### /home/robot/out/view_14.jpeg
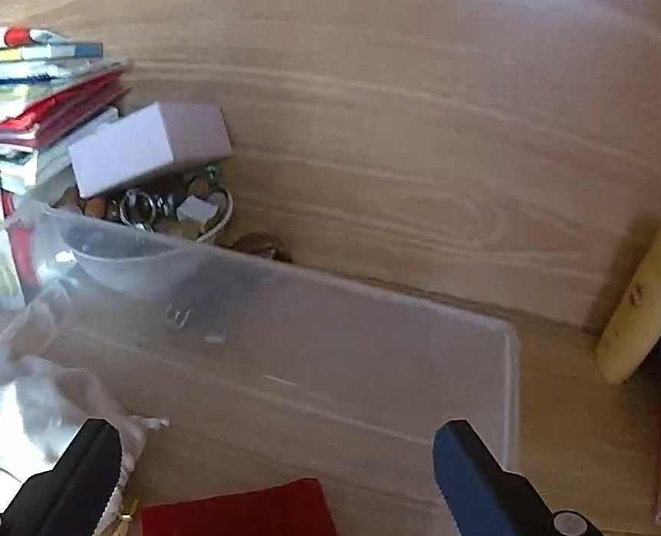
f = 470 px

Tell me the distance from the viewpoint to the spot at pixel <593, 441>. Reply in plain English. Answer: Close to 23.1 centimetres.
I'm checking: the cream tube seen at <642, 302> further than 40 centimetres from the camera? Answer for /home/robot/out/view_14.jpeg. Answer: no
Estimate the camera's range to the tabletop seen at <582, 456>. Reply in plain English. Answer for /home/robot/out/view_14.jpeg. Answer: The depth is 22.2 centimetres.
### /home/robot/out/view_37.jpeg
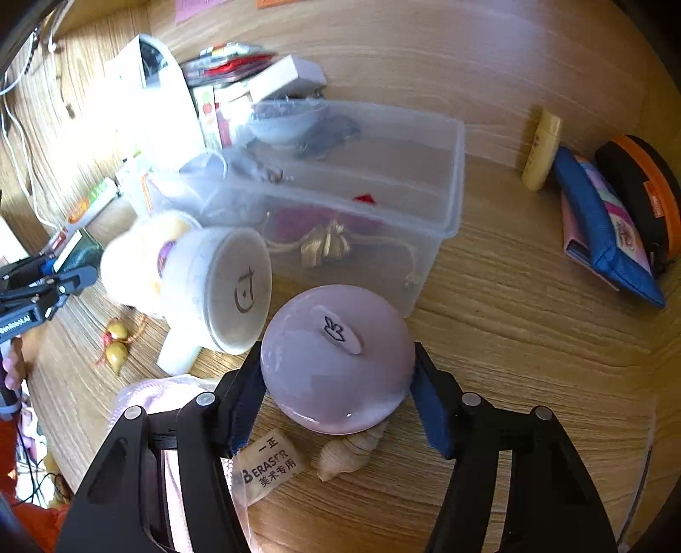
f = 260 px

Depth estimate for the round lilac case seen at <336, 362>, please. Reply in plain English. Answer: About 8.3 centimetres.
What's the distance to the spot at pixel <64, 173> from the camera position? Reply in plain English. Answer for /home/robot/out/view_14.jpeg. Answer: 24.7 centimetres.
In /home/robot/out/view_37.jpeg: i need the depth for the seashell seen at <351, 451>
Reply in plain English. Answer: The depth is 11.0 centimetres.
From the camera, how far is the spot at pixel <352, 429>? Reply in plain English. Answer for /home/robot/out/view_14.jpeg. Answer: Close to 22.6 centimetres.
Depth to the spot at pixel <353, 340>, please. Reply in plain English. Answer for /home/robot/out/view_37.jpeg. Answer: About 8.5 centimetres.
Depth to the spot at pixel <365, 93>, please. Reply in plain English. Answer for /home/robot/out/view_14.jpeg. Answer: It's about 26.2 centimetres away.
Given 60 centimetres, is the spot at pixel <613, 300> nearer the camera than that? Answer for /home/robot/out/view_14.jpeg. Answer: yes
